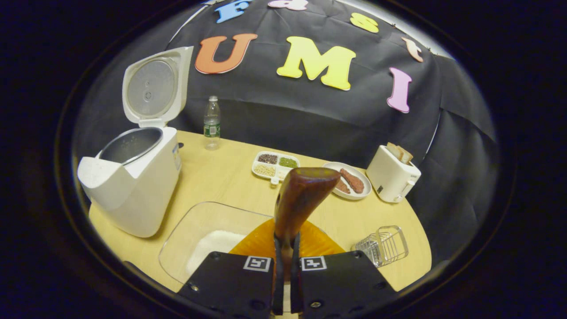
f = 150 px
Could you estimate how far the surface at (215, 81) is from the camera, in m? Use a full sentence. The distance from the camera to the surface at (215, 81) is 0.525 metres.
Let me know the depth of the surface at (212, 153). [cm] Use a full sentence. Along the camera's viewing axis, the surface at (212, 153) is 48.4 centimetres out.
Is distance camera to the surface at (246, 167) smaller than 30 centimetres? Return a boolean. False
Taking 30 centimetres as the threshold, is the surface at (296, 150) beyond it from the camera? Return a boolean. True
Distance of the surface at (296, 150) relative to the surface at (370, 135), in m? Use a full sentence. A straight line from the surface at (370, 135) to the surface at (296, 150) would be 0.410 metres long.
